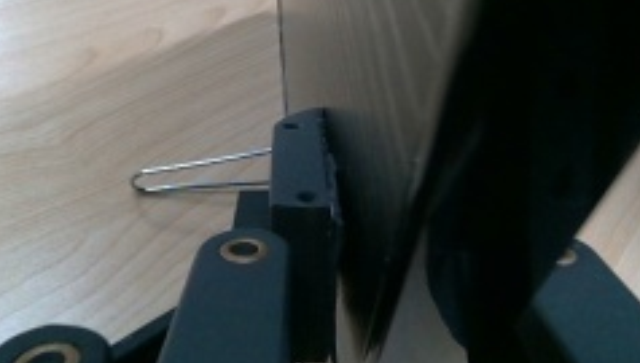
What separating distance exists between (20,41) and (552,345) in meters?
0.298

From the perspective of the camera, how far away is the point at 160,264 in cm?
24.4

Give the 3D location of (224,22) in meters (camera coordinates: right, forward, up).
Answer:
(-0.058, 0.350, 0.097)

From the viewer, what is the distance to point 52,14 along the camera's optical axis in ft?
1.004

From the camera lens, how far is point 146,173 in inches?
10.55

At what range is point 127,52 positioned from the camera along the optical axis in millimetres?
309

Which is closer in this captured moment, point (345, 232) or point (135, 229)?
point (345, 232)

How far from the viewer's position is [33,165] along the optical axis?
0.820 feet

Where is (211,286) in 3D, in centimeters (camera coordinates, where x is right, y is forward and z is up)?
(-1.3, 7.0, -1.2)

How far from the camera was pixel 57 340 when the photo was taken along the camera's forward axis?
2.52 inches

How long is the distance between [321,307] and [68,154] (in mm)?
209

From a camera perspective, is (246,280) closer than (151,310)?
Yes

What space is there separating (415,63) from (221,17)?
32.0 centimetres

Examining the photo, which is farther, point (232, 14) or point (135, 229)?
point (232, 14)

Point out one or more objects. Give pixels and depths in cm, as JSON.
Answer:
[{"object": "board", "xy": [377, 33], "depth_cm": 6.8}]

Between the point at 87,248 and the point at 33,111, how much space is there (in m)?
0.077

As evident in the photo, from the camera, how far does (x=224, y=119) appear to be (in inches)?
11.97

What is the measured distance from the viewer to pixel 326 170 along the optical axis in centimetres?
9.3
